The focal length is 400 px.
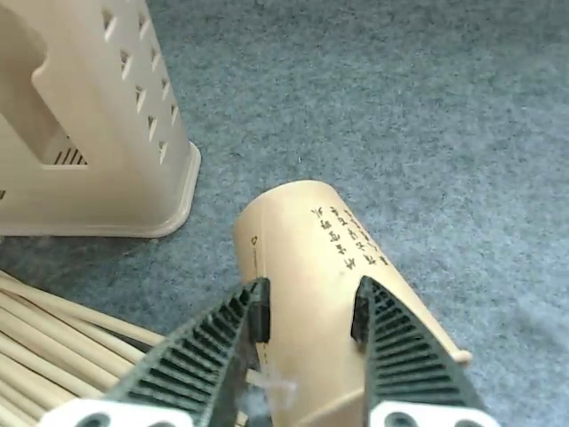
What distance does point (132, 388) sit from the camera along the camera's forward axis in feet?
0.26

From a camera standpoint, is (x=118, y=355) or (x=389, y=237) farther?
(x=389, y=237)

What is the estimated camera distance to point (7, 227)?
8.82 inches

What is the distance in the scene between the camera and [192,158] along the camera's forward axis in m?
0.24

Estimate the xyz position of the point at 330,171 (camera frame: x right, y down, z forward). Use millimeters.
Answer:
(21, -26, 243)

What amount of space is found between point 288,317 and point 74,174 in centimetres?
12.0

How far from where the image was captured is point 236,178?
0.24 m

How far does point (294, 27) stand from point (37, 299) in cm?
26.2

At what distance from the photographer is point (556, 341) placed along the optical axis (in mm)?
184

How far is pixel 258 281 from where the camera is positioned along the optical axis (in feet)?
0.41

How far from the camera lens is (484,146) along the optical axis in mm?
248

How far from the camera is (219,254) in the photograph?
8.51 inches

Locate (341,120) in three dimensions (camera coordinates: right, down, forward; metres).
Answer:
(0.031, -0.062, 0.266)

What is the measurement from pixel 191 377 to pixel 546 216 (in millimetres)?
212

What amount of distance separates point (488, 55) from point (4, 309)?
0.34 metres

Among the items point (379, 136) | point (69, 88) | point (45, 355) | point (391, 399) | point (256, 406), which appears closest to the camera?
point (391, 399)

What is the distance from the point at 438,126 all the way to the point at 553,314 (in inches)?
5.04

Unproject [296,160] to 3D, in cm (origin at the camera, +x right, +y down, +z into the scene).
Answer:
(0.1, -3.3, 24.9)

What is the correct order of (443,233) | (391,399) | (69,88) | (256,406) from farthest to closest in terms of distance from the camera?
(443,233)
(256,406)
(69,88)
(391,399)

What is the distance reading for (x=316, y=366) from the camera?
116 millimetres

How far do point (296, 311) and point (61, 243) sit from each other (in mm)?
161

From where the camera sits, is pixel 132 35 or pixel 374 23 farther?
pixel 374 23

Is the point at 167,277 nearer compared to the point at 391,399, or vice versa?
the point at 391,399
